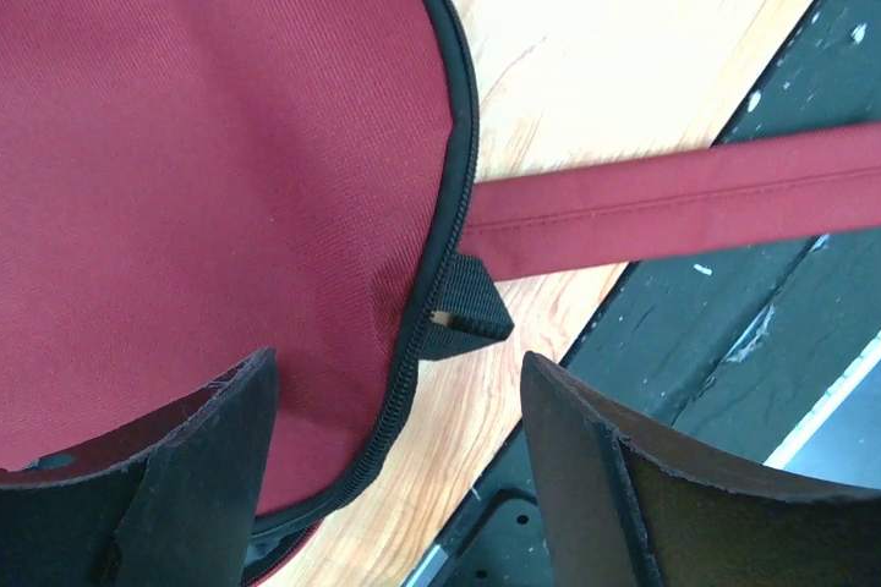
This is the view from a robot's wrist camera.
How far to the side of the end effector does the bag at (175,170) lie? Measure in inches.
That's 2.6 in left.
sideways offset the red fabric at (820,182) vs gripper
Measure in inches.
My estimate is 6.8 in right.
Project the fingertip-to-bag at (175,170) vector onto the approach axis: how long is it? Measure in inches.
Around 1.9 in forward.
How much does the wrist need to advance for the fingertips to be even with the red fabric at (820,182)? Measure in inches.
About 3.7 in along the axis.
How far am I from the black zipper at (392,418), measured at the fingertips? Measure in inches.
Around 0.7 in to the black zipper at (392,418).
